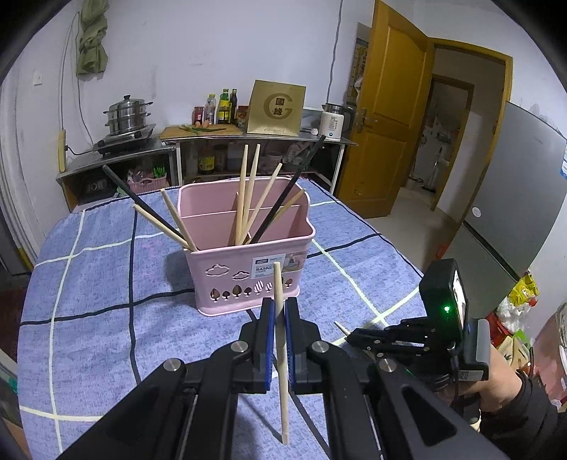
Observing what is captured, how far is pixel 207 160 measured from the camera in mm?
1334

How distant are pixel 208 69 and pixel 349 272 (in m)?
1.525

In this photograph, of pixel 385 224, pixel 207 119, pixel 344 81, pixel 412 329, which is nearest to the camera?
pixel 412 329

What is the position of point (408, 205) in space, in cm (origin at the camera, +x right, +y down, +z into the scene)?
(167.3, -55.0, 246.6)

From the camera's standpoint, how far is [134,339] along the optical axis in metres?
0.211

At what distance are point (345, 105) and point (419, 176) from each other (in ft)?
8.249

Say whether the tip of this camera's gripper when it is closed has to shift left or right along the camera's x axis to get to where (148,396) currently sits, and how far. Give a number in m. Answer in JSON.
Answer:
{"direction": "left", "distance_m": 0.043}

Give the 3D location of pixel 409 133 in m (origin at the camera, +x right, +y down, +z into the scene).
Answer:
(1.146, -1.021, 1.492)

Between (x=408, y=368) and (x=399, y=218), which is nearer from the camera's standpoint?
(x=408, y=368)

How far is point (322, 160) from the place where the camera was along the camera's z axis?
1598 millimetres

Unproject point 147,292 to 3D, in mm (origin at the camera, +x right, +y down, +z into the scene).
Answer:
(-195, 65, 270)

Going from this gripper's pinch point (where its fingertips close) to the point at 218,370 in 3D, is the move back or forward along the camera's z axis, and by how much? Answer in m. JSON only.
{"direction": "back", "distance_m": 0.065}

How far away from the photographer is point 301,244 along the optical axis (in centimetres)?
24.4

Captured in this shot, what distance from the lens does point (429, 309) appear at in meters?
0.143

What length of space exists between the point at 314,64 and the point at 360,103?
0.500m

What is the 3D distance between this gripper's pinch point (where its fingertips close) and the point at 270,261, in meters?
0.117

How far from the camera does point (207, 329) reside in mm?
247

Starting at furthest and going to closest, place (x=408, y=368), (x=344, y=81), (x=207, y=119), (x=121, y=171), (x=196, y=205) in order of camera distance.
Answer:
(x=344, y=81), (x=207, y=119), (x=121, y=171), (x=196, y=205), (x=408, y=368)

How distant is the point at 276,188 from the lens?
0.289 meters

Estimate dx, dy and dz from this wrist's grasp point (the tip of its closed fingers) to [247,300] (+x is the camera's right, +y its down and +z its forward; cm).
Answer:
(-4.4, 3.6, 15.0)

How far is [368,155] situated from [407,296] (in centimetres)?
147.2

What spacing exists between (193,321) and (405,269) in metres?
0.383

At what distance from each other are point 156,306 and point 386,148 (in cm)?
186.0

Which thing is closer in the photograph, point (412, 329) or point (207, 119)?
point (412, 329)

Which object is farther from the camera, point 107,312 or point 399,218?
point 399,218

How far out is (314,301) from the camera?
303mm

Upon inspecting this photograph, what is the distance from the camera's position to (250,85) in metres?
1.206
